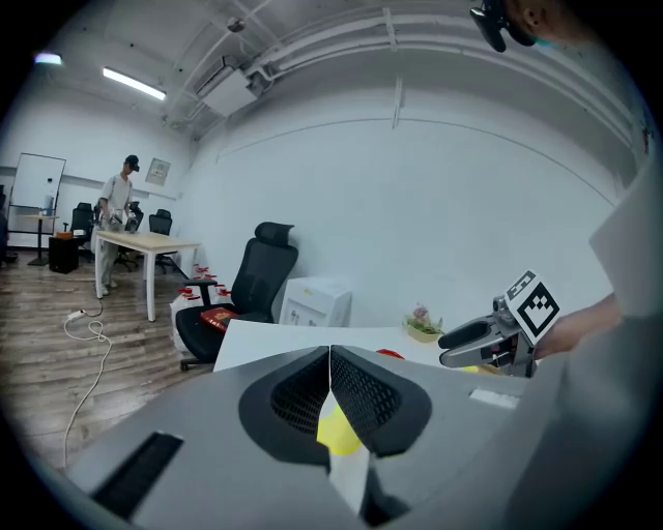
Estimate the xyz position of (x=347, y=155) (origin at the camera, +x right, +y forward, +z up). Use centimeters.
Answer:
(12.8, 104.0, 84.1)

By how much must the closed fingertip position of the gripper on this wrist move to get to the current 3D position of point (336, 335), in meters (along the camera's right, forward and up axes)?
(0.011, 0.414, -0.192)

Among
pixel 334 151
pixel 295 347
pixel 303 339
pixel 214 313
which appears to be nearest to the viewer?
pixel 295 347

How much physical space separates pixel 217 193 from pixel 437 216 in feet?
8.50

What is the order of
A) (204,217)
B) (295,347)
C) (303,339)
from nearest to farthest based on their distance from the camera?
(295,347), (303,339), (204,217)

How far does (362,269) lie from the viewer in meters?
0.98

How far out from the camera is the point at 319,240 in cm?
111.4

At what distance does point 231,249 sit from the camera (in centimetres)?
156.8

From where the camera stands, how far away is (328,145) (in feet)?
3.64

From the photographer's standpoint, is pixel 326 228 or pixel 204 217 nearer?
pixel 326 228

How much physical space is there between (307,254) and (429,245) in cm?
82.1

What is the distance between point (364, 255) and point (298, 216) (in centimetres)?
60.6

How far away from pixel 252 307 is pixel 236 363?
0.82 metres

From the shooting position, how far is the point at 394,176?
903 mm

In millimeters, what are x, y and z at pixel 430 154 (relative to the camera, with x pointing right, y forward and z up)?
(658, 801, 739)

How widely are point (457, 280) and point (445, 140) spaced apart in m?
0.94

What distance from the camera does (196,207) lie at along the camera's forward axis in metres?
2.15

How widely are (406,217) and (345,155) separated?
67.2 cm

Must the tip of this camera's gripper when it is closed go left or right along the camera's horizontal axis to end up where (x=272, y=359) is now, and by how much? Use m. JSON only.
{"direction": "left", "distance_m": 0.040}

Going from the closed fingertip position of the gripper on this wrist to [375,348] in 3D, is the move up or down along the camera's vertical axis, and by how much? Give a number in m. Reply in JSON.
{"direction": "down", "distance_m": 0.228}

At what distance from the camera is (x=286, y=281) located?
3.966 feet

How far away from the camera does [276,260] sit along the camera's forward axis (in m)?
1.03

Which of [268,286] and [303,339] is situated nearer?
[303,339]

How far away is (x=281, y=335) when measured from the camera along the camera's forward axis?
439mm

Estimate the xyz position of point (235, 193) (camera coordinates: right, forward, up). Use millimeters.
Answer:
(-1131, 1603, 878)

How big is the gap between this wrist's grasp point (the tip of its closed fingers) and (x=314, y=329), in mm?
458

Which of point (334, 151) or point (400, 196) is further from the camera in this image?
point (334, 151)
